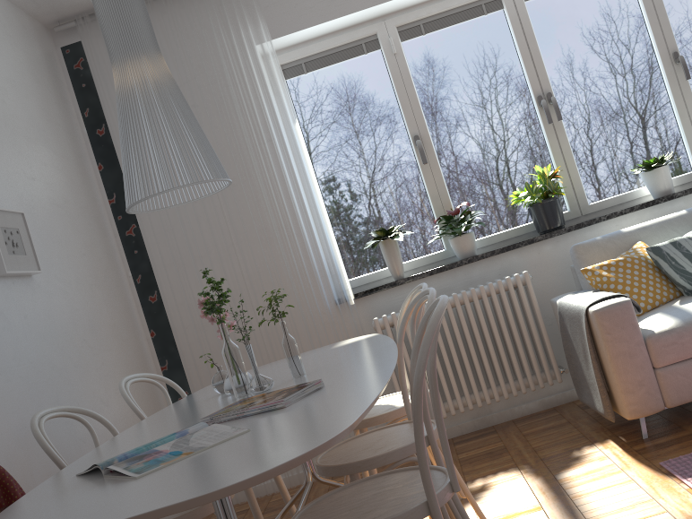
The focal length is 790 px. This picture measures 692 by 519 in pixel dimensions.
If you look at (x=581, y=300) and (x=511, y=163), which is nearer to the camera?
(x=581, y=300)

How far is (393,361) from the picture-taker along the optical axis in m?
2.15

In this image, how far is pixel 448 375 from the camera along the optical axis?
424 centimetres

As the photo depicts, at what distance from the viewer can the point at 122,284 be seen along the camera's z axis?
14.6 feet

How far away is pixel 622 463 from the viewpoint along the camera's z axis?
3.11 meters

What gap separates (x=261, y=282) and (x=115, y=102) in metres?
1.30

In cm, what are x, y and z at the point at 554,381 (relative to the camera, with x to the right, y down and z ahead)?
(116, 68, 441)

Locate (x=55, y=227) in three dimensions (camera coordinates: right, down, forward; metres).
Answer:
(-1.38, -0.15, 3.80)

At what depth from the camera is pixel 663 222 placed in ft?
13.3

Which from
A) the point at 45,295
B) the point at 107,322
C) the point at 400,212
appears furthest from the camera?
the point at 400,212

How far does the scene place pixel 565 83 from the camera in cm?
467

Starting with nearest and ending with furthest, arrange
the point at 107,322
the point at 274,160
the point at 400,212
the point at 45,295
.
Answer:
1. the point at 45,295
2. the point at 107,322
3. the point at 274,160
4. the point at 400,212

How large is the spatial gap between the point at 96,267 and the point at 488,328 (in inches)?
84.4

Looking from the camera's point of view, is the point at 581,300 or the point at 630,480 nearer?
the point at 630,480

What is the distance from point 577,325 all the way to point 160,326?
7.67 ft

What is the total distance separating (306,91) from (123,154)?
278cm

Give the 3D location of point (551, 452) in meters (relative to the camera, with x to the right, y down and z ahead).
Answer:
(0.93, 0.87, 3.57)

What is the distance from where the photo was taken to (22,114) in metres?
3.85

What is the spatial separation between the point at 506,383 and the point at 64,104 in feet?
9.43

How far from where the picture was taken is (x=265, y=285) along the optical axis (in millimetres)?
4432

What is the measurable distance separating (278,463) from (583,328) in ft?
8.12

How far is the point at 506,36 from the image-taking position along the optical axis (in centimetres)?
470

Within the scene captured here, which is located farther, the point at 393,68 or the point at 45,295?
the point at 393,68
